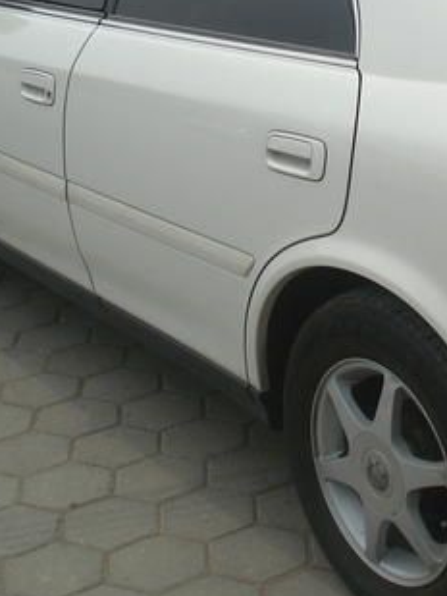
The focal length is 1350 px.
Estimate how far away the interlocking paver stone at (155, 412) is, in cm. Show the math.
Endpoints: (122, 423), (197, 403)
Physical span ~ 21.9 cm
Span in pixels = sqrt((197 - 122)**2 + (423 - 403)**2) = 78 px
Depth = focal length * physical span / span in pixels = 1350 * 21.9 / 78 = 379.0 cm
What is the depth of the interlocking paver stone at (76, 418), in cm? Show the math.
Endpoints: (35, 422), (118, 415)
Physical span ~ 23.4 cm
Span in pixels = sqrt((118 - 35)**2 + (422 - 415)**2) = 83 px
Depth = focal length * physical span / span in pixels = 1350 * 23.4 / 83 = 380.6 cm
